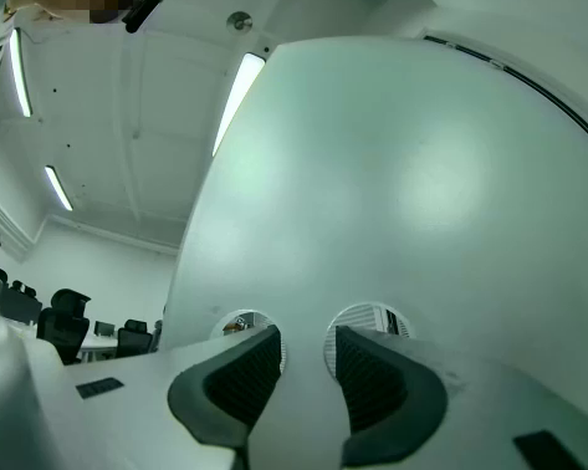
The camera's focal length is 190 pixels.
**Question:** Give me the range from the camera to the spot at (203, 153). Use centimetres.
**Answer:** ~271.7 centimetres

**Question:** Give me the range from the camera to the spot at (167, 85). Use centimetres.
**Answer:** ~172.6 centimetres

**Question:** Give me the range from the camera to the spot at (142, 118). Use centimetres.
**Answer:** ~202.0 centimetres

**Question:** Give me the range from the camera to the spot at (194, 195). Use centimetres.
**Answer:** ~348.0 centimetres

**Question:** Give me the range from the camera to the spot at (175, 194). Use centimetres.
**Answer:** ~338.8 centimetres

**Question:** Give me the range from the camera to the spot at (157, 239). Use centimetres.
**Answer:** ~401.2 centimetres

